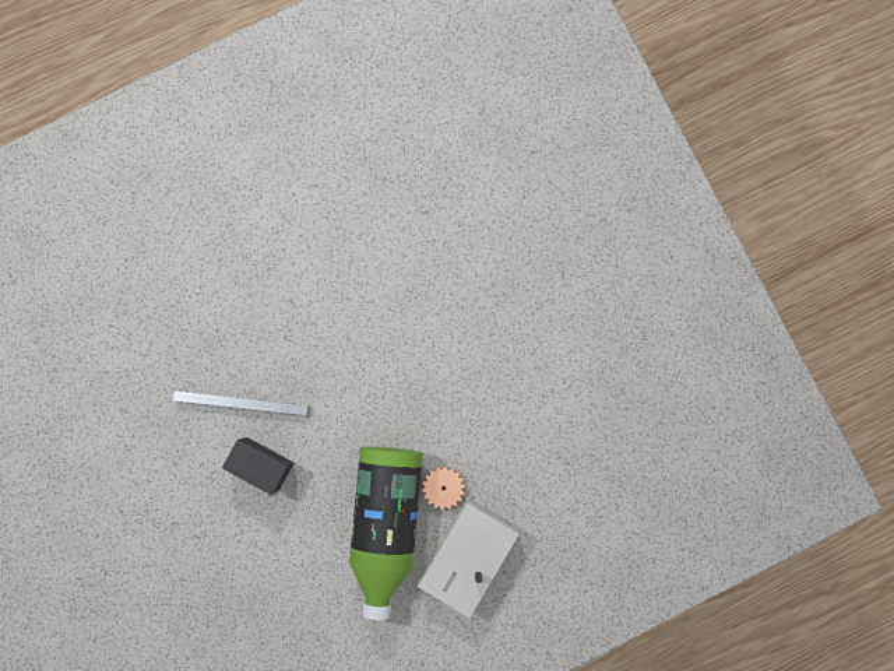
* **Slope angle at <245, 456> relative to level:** 0°
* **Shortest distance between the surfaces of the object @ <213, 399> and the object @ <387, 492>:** 7.4 centimeters
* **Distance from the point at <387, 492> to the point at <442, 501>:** 8.2 centimeters
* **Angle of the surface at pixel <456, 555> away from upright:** 90°
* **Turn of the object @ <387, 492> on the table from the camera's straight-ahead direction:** 5°
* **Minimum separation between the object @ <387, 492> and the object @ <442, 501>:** 0.9 centimeters
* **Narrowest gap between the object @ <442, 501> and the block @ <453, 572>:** 0.5 centimeters
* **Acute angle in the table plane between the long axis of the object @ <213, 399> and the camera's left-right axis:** 6°
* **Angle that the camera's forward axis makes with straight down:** 4°
